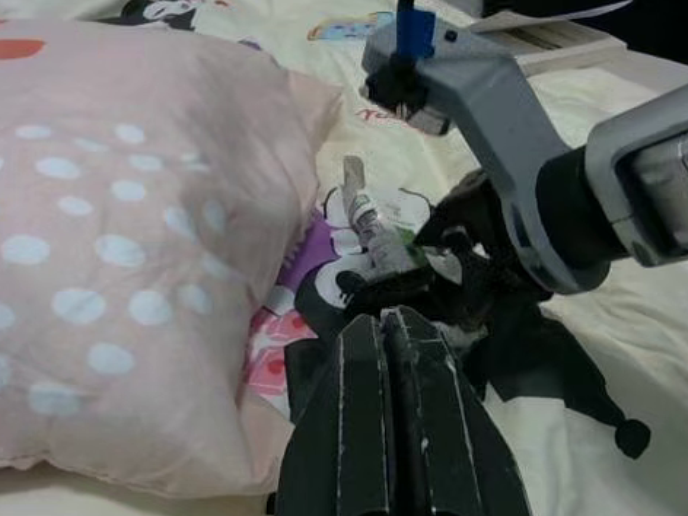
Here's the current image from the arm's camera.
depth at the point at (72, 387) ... 7.6 inches.
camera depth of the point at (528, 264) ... 9.6 inches.
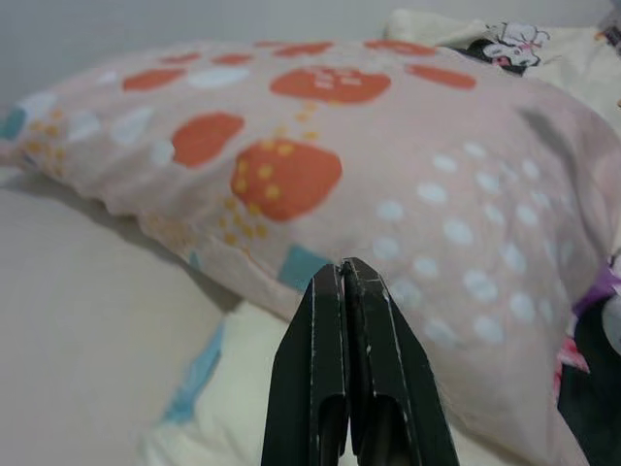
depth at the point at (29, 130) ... 16.8 inches.
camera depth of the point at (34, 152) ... 16.6 inches.
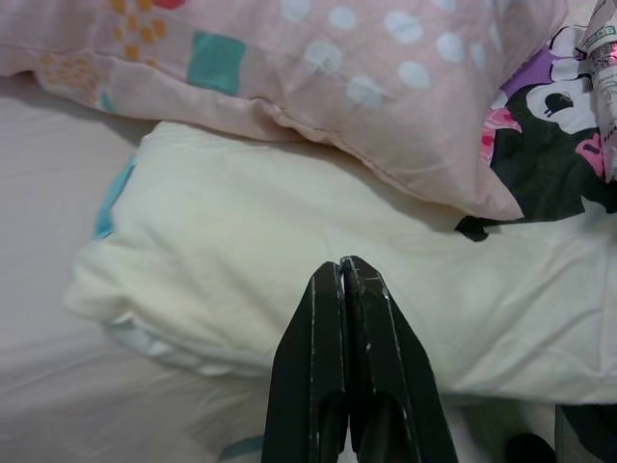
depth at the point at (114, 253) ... 7.1 inches.
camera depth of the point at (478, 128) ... 7.2 inches.
